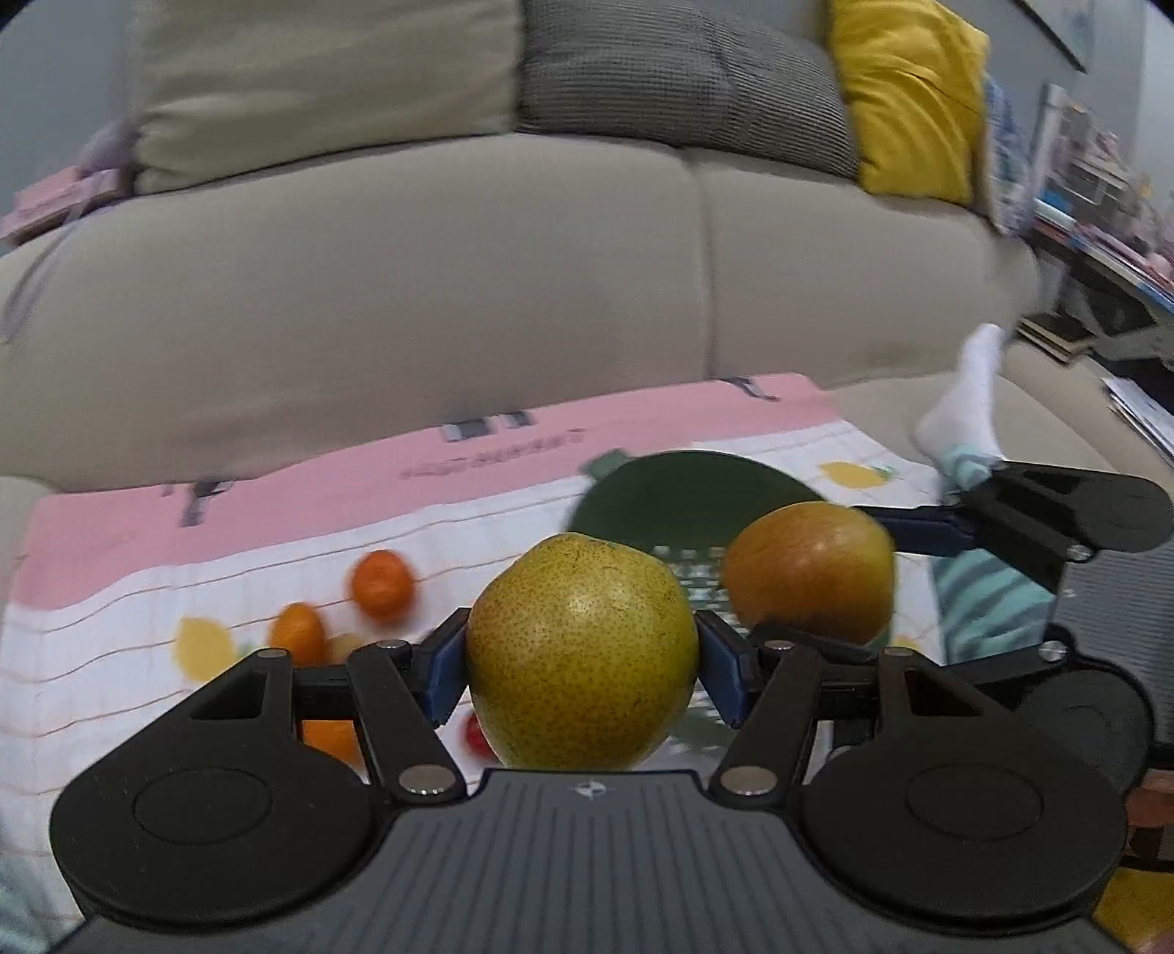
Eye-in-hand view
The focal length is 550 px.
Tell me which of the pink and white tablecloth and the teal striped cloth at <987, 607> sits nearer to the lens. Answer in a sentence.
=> Between the pink and white tablecloth and the teal striped cloth at <987, 607>, the one that comes first in depth is the teal striped cloth.
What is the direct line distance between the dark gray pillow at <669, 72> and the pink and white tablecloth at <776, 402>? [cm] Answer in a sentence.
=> distance from the dark gray pillow at <669, 72> to the pink and white tablecloth at <776, 402> is roughly 40.4 cm
